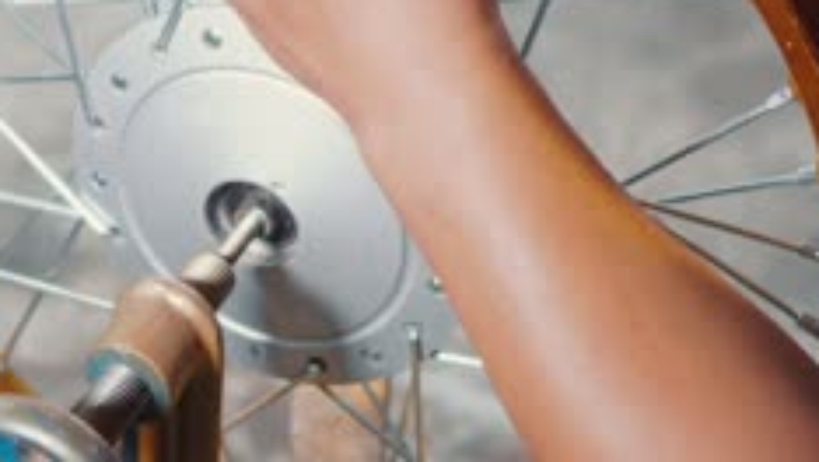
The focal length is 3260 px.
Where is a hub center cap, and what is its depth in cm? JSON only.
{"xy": [253, 159], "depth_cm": 122.1}
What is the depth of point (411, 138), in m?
1.012
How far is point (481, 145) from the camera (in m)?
0.996
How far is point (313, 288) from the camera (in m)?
1.253
